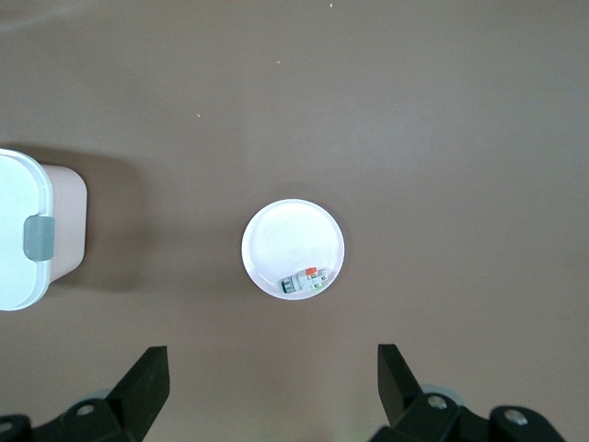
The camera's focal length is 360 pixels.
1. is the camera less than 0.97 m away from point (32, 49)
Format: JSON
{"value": true}
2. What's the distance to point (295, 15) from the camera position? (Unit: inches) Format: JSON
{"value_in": 23.8}
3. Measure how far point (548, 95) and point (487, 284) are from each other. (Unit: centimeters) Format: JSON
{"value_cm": 34.9}
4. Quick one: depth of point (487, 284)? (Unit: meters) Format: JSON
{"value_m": 0.658}
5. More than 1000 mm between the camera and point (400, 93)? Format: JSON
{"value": false}
